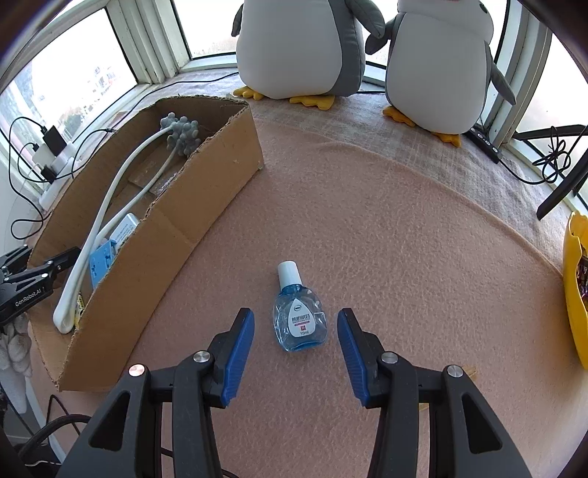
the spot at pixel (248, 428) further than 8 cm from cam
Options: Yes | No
Yes
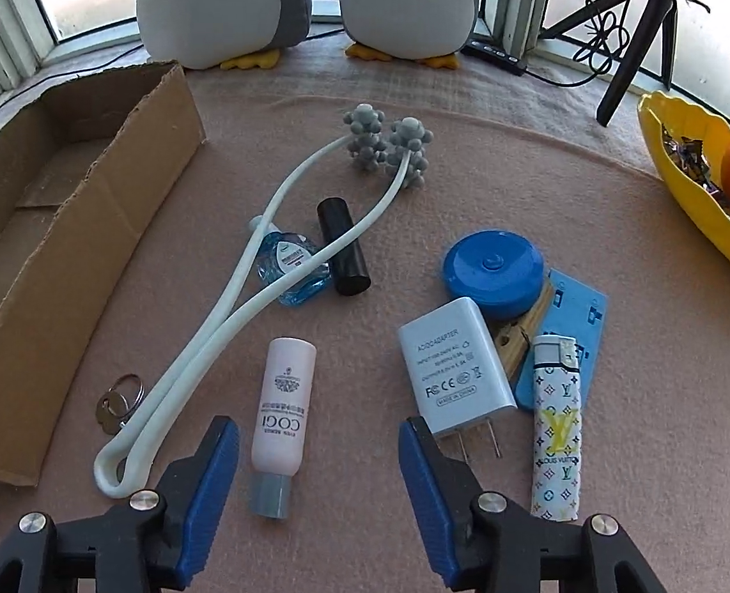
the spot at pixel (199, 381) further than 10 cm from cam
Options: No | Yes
Yes
